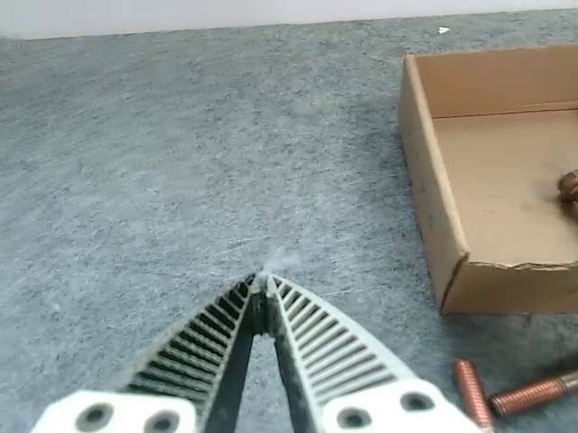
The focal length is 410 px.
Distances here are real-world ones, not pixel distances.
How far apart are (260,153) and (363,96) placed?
100 mm

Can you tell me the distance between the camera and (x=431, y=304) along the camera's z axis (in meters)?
0.207

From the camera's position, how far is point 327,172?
0.277 meters

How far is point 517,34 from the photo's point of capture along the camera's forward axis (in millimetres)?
359

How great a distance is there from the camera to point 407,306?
20.7cm

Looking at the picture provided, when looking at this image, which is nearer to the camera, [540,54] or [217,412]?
[217,412]

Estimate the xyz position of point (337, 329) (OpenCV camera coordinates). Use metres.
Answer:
(0.011, 0.027, 0.097)

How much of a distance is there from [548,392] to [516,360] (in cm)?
1.9

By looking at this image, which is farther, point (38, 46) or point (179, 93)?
point (38, 46)

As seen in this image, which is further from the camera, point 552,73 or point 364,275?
point 552,73

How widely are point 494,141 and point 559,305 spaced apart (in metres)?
0.125

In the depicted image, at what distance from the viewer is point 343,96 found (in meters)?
0.331

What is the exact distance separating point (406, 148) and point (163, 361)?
0.722ft

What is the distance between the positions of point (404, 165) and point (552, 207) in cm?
8.8

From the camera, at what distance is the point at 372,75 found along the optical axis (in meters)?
0.346

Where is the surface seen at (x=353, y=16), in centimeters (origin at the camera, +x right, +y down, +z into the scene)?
(6.5, -20.1, 41.2)

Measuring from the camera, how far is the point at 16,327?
0.227 meters

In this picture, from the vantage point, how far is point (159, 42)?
432mm

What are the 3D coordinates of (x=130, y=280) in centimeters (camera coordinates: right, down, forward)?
(-9.3, 3.8, 23.9)

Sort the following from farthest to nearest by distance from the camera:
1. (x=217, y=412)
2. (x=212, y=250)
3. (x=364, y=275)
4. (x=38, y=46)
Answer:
(x=38, y=46), (x=212, y=250), (x=364, y=275), (x=217, y=412)

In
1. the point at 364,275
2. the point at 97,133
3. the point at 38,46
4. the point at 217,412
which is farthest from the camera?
the point at 38,46

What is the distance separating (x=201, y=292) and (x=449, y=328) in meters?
0.130

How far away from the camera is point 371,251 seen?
0.232m
